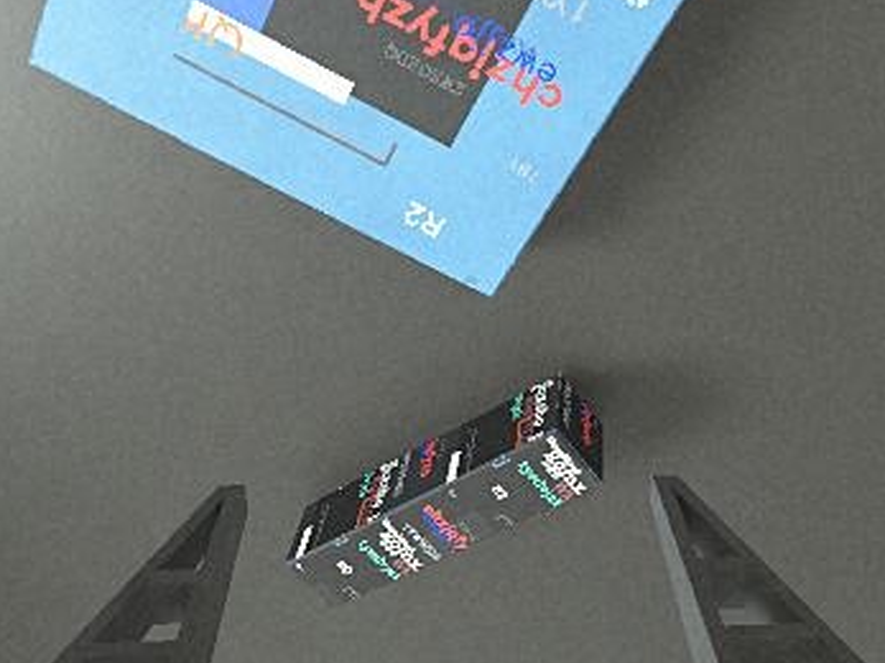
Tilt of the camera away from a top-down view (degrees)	35 deg
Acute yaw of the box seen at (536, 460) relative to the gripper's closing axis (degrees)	37 deg
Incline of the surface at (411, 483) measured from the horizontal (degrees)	90 deg
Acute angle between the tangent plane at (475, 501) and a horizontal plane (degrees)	0 deg
